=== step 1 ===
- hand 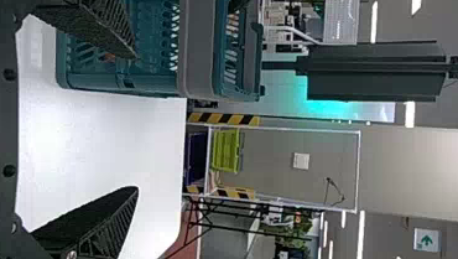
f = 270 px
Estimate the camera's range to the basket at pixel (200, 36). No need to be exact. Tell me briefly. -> Around 33 centimetres.
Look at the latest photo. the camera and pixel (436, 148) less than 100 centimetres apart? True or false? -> false
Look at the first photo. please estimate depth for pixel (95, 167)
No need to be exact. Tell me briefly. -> 48 centimetres from the camera.
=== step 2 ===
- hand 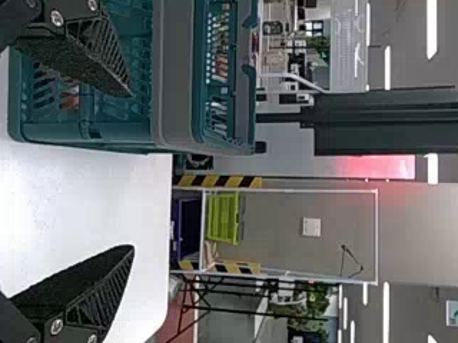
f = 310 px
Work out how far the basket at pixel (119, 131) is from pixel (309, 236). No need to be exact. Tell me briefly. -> 203 centimetres or so.
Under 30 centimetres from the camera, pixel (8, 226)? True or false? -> false
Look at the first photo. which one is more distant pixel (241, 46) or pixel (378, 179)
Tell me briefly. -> Probably pixel (378, 179).
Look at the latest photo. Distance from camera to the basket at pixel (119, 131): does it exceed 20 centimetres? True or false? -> true
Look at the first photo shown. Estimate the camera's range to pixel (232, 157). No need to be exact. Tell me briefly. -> The depth is 205 centimetres.
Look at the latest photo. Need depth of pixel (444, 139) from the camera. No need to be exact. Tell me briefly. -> It's about 141 centimetres away.
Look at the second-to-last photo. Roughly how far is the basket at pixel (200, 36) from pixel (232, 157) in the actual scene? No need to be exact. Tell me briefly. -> Somewhere around 175 centimetres.
